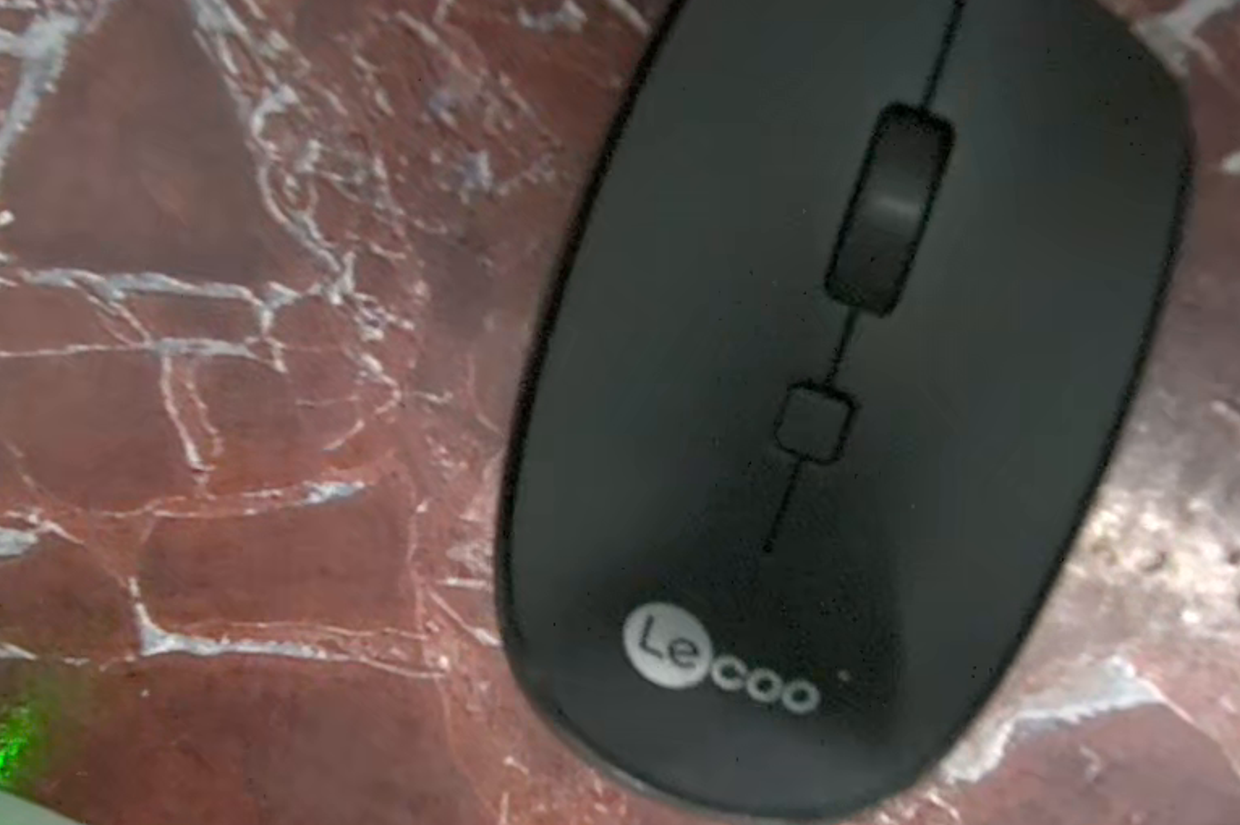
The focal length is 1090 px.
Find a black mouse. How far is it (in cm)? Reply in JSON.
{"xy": [870, 256], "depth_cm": 9.8}
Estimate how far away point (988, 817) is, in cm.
14.5
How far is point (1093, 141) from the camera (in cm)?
9.6
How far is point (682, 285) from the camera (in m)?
0.103
